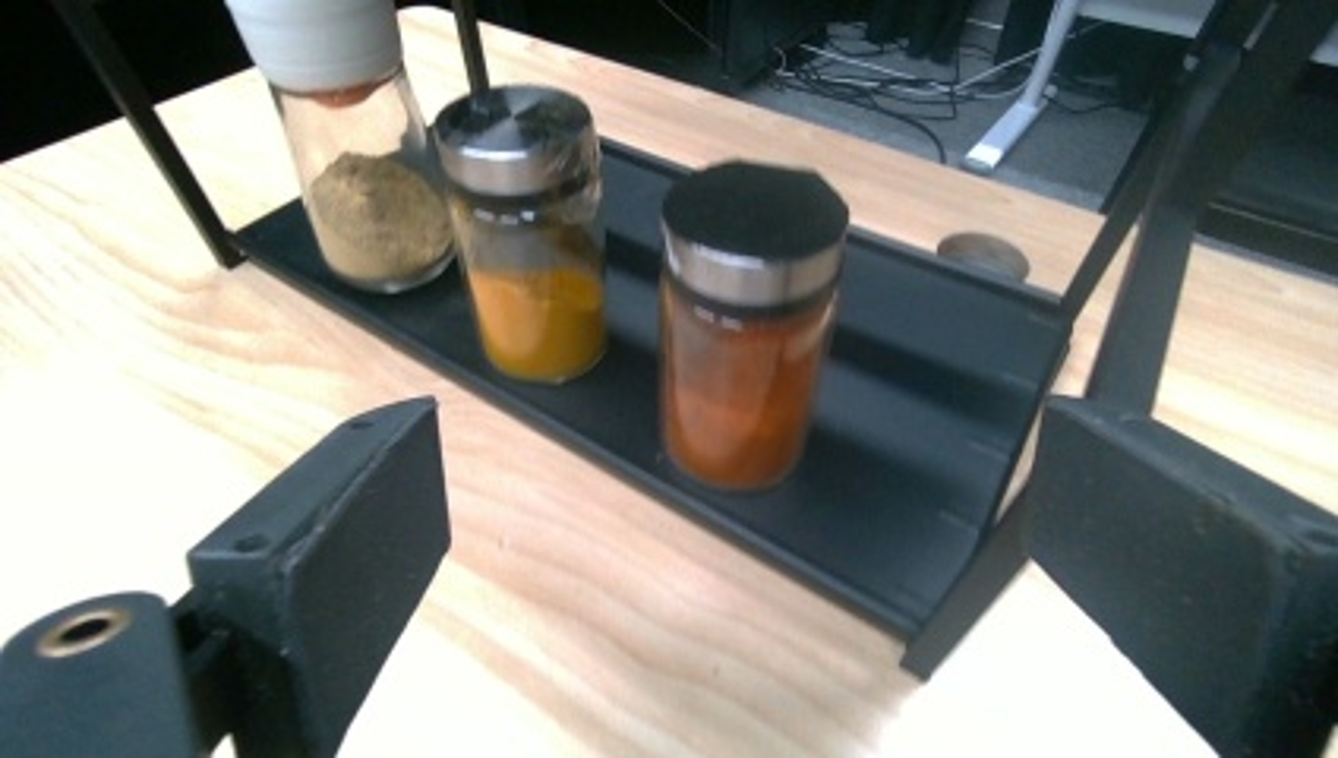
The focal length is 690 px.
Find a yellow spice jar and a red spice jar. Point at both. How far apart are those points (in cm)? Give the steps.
Yellow spice jar: pixel (525, 238), depth ~ 23.9 cm
Red spice jar: pixel (749, 326), depth ~ 19.7 cm
Offset across the image ~ 8.1 cm
Depth offset = 23.9 - 19.7 = 4.2 cm
Total distance = sqrt(offset across the image**2 + depth offset**2) = sqrt(8.1**2 + 4.2**2) = 9.1 cm
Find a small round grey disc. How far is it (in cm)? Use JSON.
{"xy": [982, 257], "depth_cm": 37.2}
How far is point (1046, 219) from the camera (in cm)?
39.7
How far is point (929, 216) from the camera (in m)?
0.40
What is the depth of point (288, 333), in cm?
32.6
